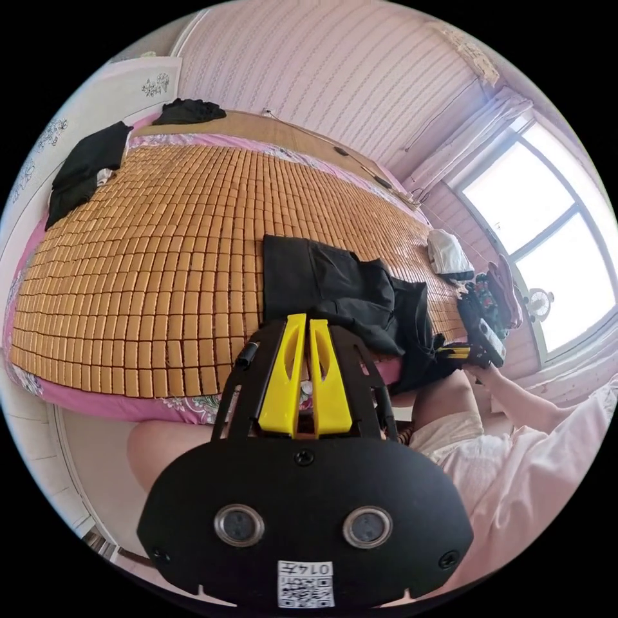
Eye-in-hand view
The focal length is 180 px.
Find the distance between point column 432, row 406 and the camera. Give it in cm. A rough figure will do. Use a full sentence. The camera is separated from point column 432, row 406 by 38cm.
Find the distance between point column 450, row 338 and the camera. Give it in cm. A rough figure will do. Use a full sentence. The camera is separated from point column 450, row 338 by 61cm.
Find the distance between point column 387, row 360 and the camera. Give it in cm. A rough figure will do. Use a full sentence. The camera is separated from point column 387, row 360 by 39cm.
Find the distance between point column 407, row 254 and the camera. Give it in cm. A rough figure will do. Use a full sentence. The camera is separated from point column 407, row 254 by 71cm.
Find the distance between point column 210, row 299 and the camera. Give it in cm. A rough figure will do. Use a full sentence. The camera is separated from point column 210, row 299 by 27cm.
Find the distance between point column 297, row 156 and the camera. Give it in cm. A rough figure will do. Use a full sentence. The camera is separated from point column 297, row 156 by 69cm.
